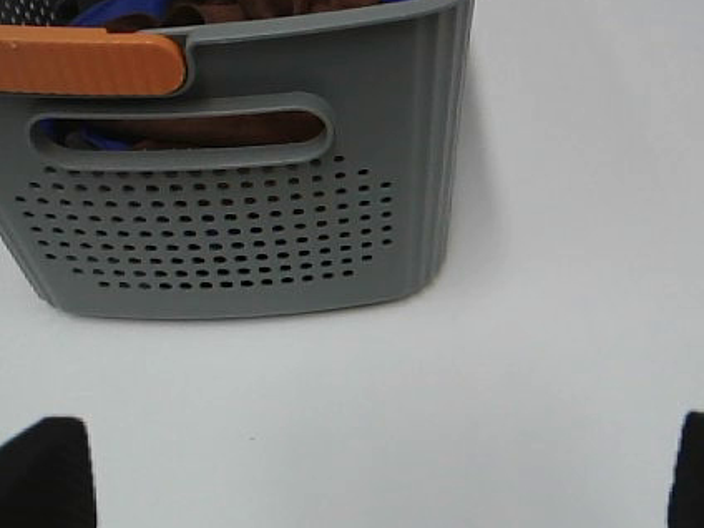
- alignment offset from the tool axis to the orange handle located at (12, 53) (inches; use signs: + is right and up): (-5.1, 1.4)
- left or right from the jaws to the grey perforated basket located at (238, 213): left
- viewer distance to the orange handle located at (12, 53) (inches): 11.7
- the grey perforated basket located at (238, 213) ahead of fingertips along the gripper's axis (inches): 10.0
